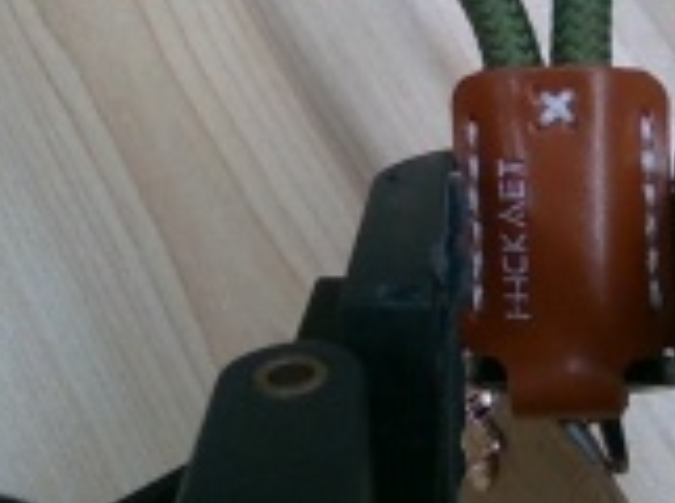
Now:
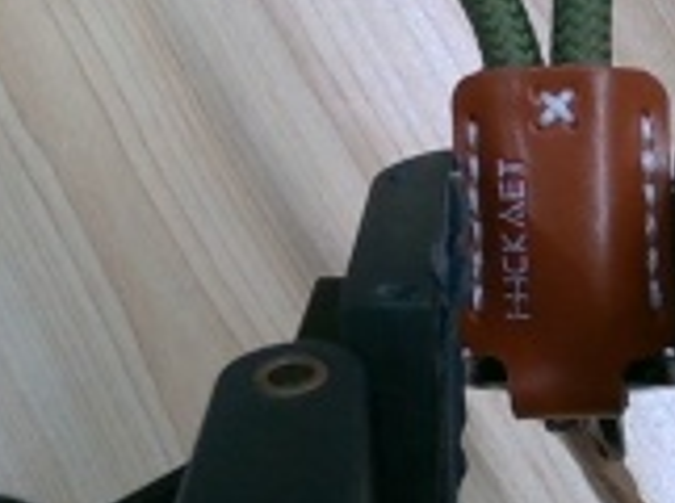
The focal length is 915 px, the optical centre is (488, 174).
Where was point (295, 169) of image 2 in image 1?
[367, 75]
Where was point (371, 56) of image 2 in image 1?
out of view
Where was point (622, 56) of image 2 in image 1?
out of view
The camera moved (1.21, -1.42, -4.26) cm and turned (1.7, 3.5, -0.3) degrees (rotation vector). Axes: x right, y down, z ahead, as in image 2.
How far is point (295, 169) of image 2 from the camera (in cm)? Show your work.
Same point in image 1: (367, 75)
Lens distortion: small
With the camera's turn undone = (367, 75) rotated by (-1.7, -3.5, 0.3) degrees = (310, 101)
Shift in y = 101 - 169 = -68 px
Pixels from centre = 101 - 174 = -73 px
Depth = (focal length × move down - pixels from centre × move ahead) / shift = (915 × (-1.42) - (-73) × (-4.26)) / (-68) = (-1299.3 - 310.98) / (-68) = -1610.28 / (-68) = 23.7 cm
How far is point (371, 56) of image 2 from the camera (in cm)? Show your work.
Same point in image 1: out of view, so can't triangulate
Depth ≈ 24.2 cm
